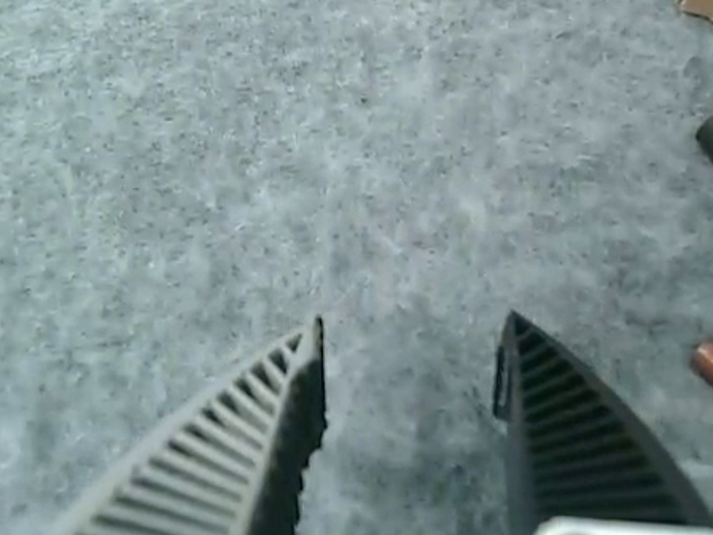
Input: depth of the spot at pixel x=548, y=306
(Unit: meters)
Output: 0.161 meters
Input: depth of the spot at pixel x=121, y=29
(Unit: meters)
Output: 0.198 meters
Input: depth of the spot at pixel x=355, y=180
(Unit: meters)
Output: 0.175 meters
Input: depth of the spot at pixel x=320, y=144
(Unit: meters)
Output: 0.179 meters
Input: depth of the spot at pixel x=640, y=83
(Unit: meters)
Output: 0.175 meters
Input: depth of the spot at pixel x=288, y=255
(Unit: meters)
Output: 0.171 meters
